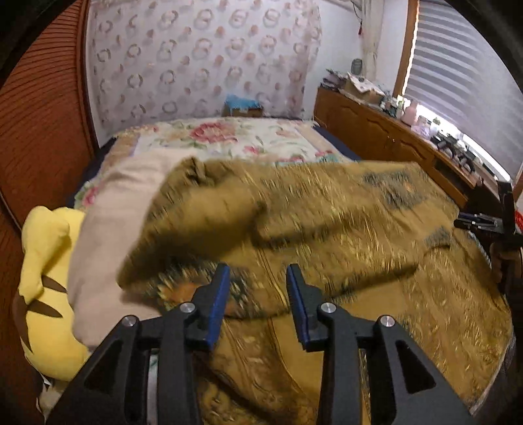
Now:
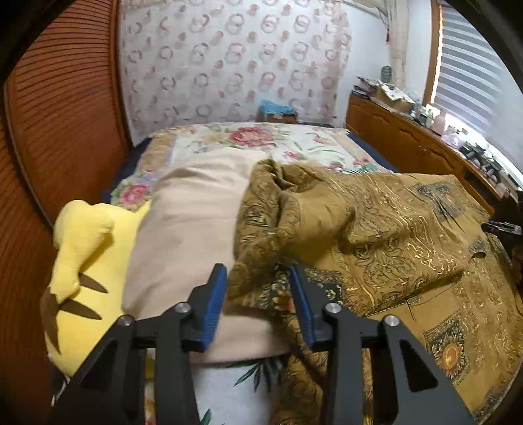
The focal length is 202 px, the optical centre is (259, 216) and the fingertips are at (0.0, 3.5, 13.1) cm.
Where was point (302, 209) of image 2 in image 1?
[190, 206]
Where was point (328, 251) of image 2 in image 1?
[237, 245]
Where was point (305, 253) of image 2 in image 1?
[203, 247]
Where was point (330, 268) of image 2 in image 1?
[237, 263]
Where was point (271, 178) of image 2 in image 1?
[184, 176]
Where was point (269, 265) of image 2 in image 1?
[159, 258]
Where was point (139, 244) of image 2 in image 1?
[77, 245]
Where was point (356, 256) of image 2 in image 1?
[272, 251]
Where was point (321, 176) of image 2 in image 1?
[235, 170]
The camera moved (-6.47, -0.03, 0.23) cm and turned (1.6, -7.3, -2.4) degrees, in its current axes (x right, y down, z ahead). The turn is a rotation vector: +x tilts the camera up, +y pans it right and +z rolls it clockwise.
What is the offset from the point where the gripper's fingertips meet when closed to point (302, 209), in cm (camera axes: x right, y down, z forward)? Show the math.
Match in image 1: (190, 206)
Lens distortion: small
Corrected for the turn = (190, 206) rotated by (-1.6, 7.3, 2.4) degrees = (218, 210)
Parallax in x = 218 − 302 = -84 px
Pixels from centre = 218 − 259 = -41 px
Depth = (focal length × move right − pixels from centre × move ahead) ÷ parallax = (202 × (-6.47) − (-41) × 0.23) ÷ (-84) = (-1306.94 − (-9.43)) ÷ (-84) = -1297.51 ÷ (-84) = 15.4 cm
Right of the camera = (x − centre x) × depth ÷ focal length = (302 − 259) × 15.4 ÷ 202 = 3.3 cm
Down from the camera = (y − centre y) × depth ÷ focal length = (209 − 216) × 15.4 ÷ 202 = -0.5 cm
Offset = (right, down, depth) − fingertips = (3.3, -0.5, 15.4) − (0.0, 3.5, 13.1) = (3.3, -4.0, 2.3) cm
Between the fingers? no
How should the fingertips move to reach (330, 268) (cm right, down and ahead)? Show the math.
Match in image 1: (237, 263)
Lens distortion: too large to triangulate
Depth by eye ≈ 17.3 cm
Right of the camera ≈ 6.5 cm
Down from the camera ≈ 4.7 cm
Offset = (right, down, depth) − fingertips = (6.5, 4.7, 17.3) − (0.0, 3.5, 13.1) = (6.5, 1.2, 4.2) cm
Between the fingers? no
